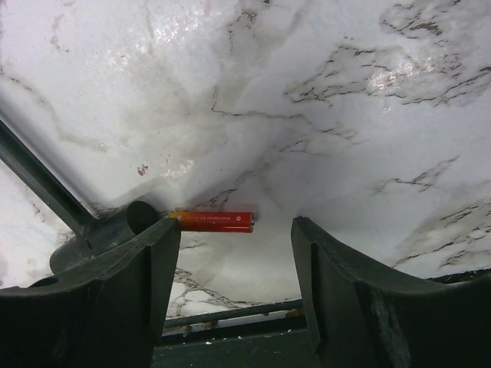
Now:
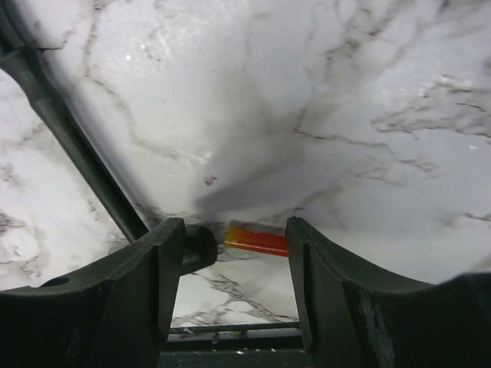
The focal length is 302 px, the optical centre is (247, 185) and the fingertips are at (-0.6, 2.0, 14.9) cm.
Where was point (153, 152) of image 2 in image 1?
[82, 147]
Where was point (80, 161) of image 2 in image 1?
[16, 165]
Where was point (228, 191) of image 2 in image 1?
[161, 178]
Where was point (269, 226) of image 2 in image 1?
[208, 211]
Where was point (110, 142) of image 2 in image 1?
[39, 140]
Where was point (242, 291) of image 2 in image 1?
[197, 280]
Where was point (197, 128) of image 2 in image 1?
[118, 117]
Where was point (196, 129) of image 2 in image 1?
[117, 119]
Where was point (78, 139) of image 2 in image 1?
[9, 142]
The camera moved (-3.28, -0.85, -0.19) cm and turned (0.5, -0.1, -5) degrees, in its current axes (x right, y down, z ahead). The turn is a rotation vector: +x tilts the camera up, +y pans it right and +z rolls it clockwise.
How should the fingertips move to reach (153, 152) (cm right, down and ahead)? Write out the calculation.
In image 1: (82, 147)
Lens distortion: small
Corrected for the turn = (82, 147) rotated by (-0.5, 0.1, 5) degrees = (87, 136)
Shift in x = 87 − 153 = -66 px
Pixels from centre = 87 − 247 = -160 px
Depth = (focal length × move right − pixels from centre × move ahead) ÷ shift = (302 × (-3.28) − (-160) × (-0.19)) ÷ (-66) = (-990.56 − 30.4) ÷ (-66) = -1020.96 ÷ (-66) = 15.5 cm
Right of the camera = (x − centre x) × depth ÷ focal length = (153 − 247) × 15.5 ÷ 302 = -4.8 cm
Down from the camera = (y − centre y) × depth ÷ focal length = (152 − 185) × 15.5 ÷ 302 = -1.7 cm
Offset = (right, down, depth) − fingertips = (-4.8, -1.7, 15.5) − (-0.6, 2.0, 14.9) = (-4.2, -3.7, 0.6) cm
Would closing now pinch that exact spot? no
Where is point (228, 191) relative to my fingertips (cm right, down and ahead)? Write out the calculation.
In image 1: (161, 178)
Lens distortion: small
Corrected for the turn = (161, 178) rotated by (-0.5, 0.1, 5) degrees = (162, 173)
Shift in x = 162 − 228 = -66 px
Pixels from centre = 162 − 247 = -85 px
Depth = (focal length × move right − pixels from centre × move ahead) ÷ shift = (302 × (-3.28) − (-85) × (-0.19)) ÷ (-66) = (-990.56 − 16.15) ÷ (-66) = -1006.71 ÷ (-66) = 15.3 cm
Right of the camera = (x − centre x) × depth ÷ focal length = (228 − 247) × 15.3 ÷ 302 = -1.0 cm
Down from the camera = (y − centre y) × depth ÷ focal length = (191 − 185) × 15.3 ÷ 302 = 0.3 cm
Offset = (right, down, depth) − fingertips = (-1.0, 0.3, 15.3) − (-0.6, 2.0, 14.9) = (-0.4, -1.7, 0.4) cm
Would closing now pinch that exact spot? no
